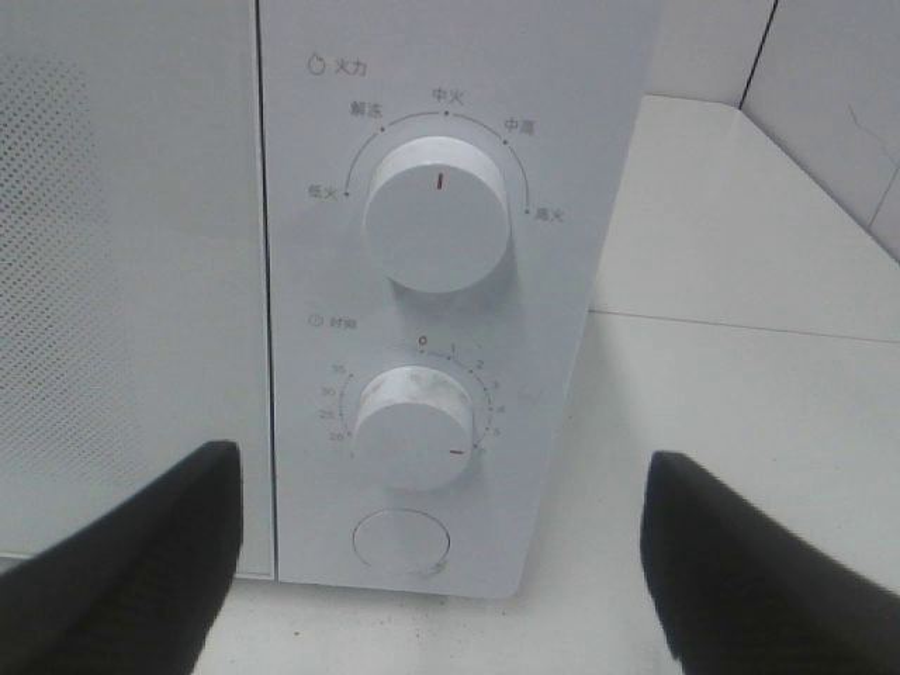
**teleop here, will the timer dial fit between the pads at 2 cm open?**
no

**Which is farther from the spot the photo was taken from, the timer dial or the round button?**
round button

